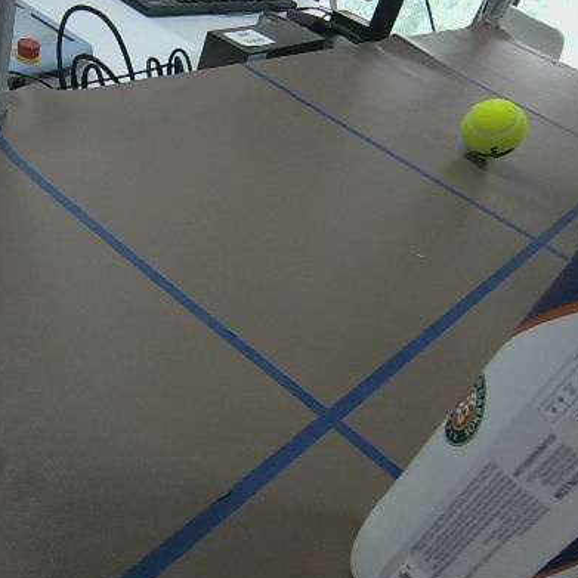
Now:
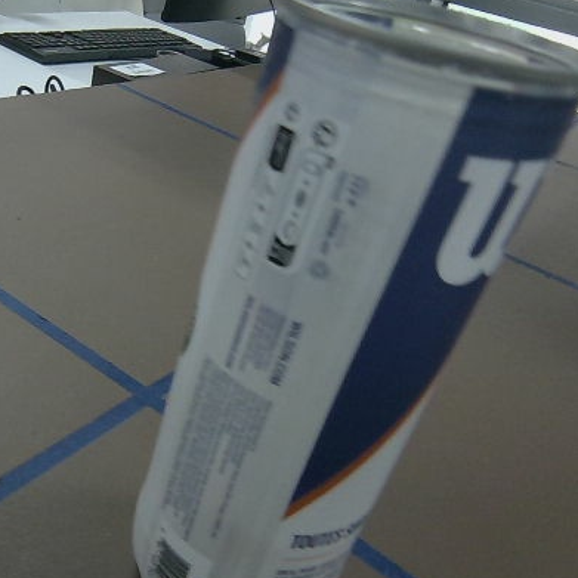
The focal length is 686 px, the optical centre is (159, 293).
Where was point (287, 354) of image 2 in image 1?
[575, 481]
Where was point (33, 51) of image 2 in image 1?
[137, 1]
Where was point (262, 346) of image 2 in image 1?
[554, 471]
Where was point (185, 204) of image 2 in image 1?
[328, 214]
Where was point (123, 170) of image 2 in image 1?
[268, 172]
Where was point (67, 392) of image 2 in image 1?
[266, 410]
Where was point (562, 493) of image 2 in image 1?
out of view
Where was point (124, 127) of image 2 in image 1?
[259, 119]
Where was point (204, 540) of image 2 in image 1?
out of view
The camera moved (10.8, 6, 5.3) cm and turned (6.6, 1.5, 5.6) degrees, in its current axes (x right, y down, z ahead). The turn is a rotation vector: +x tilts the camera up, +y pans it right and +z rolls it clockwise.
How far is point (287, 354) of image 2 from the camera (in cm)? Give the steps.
Match in image 1: (575, 481)
Lens distortion: small
Without the rotation = (575, 481) rotated by (-6.6, -1.5, -5.6) degrees = (585, 523)
Disparity in x = 585 - 287 = 298 px
Pixels from centre = 585 - 159 = 426 px
Depth = (focal length · move right - pixels from centre · move ahead) / disparity = (686 · 10.8 - 426 · 5.3) / 298 = (7408.8 - 2257.8) / 298 = 5151 / 298 = 17.3 cm
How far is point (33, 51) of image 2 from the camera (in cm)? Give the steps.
Match in image 1: (137, 1)
Lens distortion: small
Without the rotation = (137, 1) rotated by (-6.6, -1.5, -5.6) degrees = (97, 94)
Disparity in x = 97 - 33 = 64 px
Pixels from centre = 97 - 159 = -62 px
Depth = (focal length · move right - pixels from centre · move ahead) / disparity = (686 · 10.8 - (-62) · 5.3) / 64 = (7408.8 - (-328.6)) / 64 = 7737.4 / 64 = 120.9 cm
